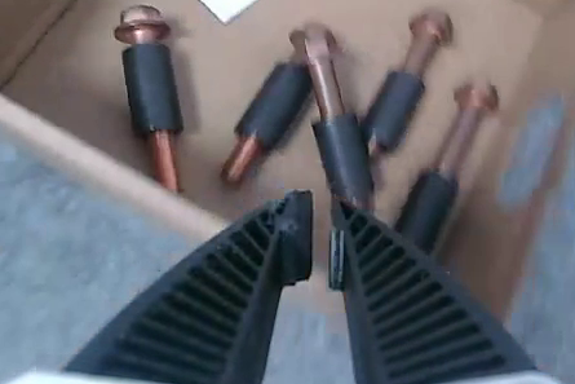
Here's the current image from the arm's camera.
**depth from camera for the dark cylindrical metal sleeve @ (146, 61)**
Approx. 8.6 in

